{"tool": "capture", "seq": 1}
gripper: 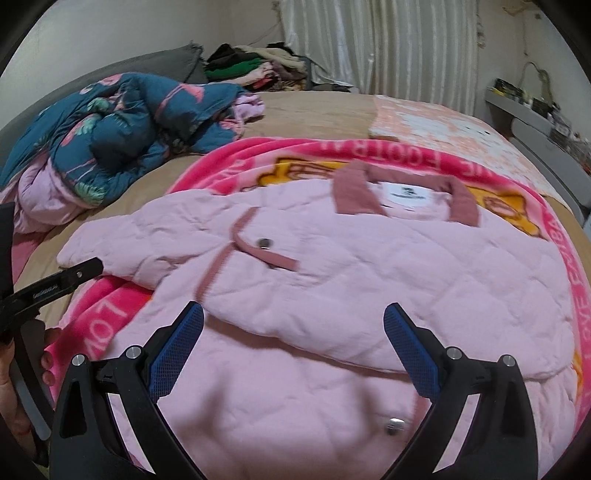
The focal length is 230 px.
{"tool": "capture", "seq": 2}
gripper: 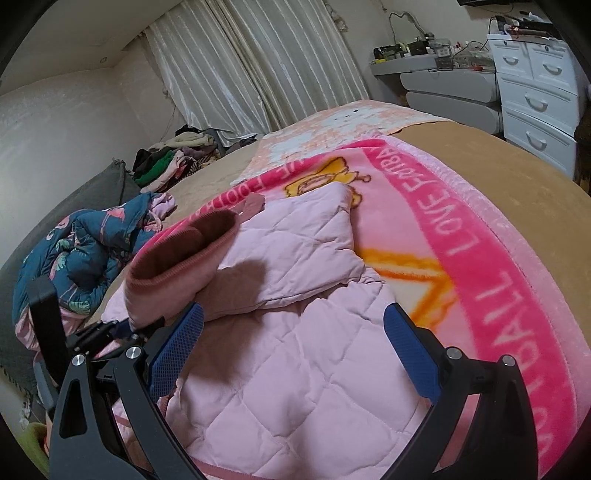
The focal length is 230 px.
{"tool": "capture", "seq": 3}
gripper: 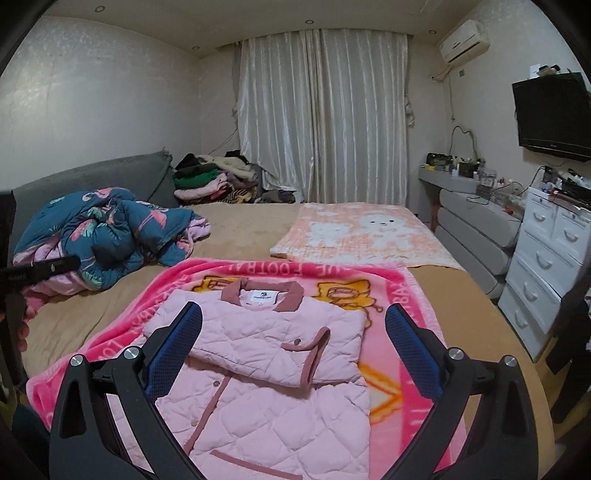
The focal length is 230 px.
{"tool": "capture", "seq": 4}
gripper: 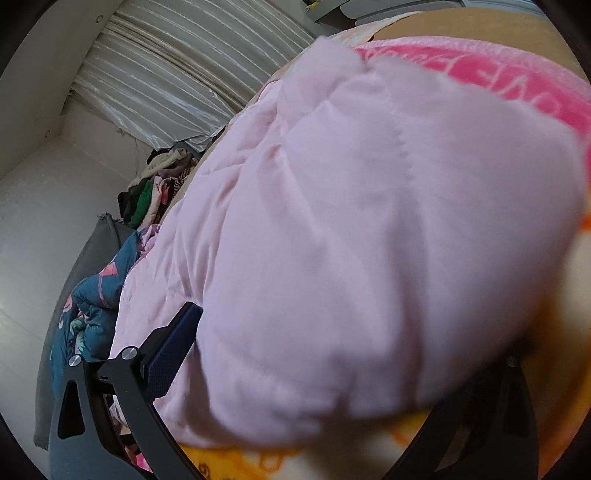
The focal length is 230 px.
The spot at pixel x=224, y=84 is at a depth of one thousand eight hundred forty-eight millimetres.
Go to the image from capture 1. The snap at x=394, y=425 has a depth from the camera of one hundred fourteen millimetres.
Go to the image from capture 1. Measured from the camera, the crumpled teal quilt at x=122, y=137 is four hundred sixty-nine millimetres away.
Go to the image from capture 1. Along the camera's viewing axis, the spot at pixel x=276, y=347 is one hundred seventy-five millimetres out.
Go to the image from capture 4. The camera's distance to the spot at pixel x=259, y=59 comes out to one thousand seven hundred seventy-three millimetres.
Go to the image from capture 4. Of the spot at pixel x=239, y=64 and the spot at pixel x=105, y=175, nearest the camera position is the spot at pixel x=239, y=64.
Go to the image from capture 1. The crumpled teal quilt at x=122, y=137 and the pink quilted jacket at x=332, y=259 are six hundred eighty-three millimetres apart.
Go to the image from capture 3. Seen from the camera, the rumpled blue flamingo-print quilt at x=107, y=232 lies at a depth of seven hundred seventy-one millimetres.
